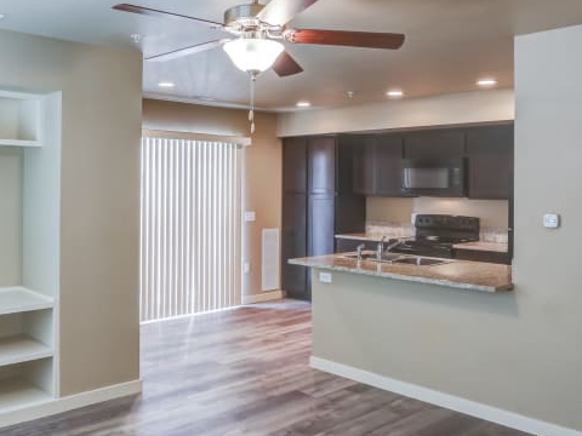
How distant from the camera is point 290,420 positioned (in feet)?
13.0

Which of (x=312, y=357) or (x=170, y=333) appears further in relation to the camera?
(x=170, y=333)

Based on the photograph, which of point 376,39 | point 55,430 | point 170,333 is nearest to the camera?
point 376,39

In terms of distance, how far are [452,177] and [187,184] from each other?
289cm

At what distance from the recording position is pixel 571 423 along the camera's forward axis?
3792 mm

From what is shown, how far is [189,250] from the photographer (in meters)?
7.05

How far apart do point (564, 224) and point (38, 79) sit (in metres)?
3.31

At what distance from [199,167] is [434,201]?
275 centimetres

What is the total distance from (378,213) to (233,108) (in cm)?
224

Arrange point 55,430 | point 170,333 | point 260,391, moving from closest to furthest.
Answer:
point 55,430
point 260,391
point 170,333

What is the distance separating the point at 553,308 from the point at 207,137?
435 cm

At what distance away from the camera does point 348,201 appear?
7688mm

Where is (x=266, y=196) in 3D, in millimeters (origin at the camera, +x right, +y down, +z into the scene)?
(-340, -276, 7915)

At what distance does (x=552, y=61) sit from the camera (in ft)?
12.5

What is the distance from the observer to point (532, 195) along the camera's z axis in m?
3.91

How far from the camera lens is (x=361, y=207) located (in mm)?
7904

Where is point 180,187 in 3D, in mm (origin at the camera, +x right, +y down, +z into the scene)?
(-1270, -352, 6890)

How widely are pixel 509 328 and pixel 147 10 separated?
9.71 feet

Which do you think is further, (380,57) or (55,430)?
(380,57)

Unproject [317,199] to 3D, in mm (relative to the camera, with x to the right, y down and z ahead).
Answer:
(302, -239, 7779)

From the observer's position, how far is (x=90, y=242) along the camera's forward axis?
159 inches

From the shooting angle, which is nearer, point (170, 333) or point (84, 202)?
point (84, 202)

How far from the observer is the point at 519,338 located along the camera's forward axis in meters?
3.99
